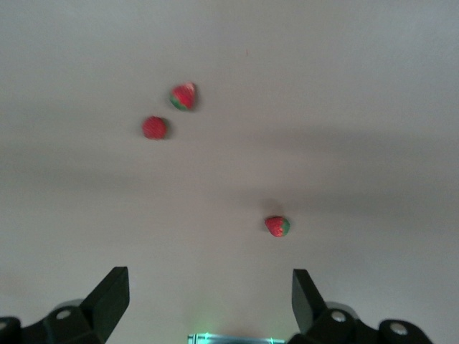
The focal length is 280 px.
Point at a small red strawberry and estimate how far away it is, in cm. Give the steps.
Location: (183, 93)
Endpoints: (182, 84), (182, 110)
Size in pixels = 110 − 84 = 26 px
Real size ≈ 3.2 cm
Depth = focal length × real size / size in pixels = 280 × 3.2 / 26 = 34.5 cm
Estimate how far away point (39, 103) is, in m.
0.38
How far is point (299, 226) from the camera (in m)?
0.45
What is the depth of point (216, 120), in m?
0.38
